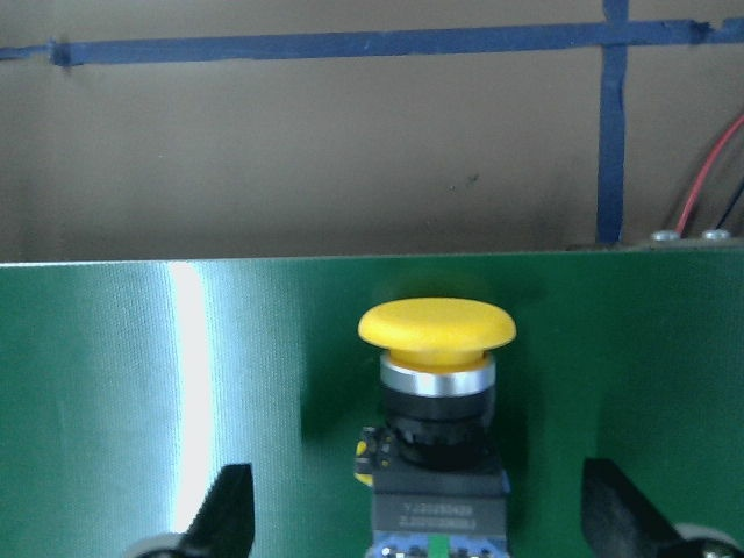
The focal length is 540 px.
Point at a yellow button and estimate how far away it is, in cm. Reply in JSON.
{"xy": [430, 334], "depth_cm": 14.0}
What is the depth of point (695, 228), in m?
0.220
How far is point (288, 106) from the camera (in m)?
0.233
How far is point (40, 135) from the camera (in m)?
0.245
